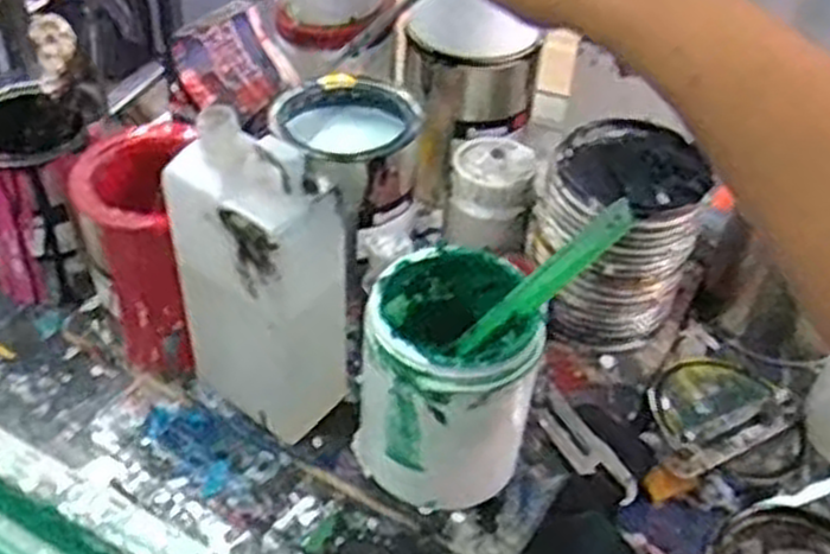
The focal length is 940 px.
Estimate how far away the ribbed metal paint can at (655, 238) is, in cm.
66.8
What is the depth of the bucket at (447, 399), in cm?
58.4
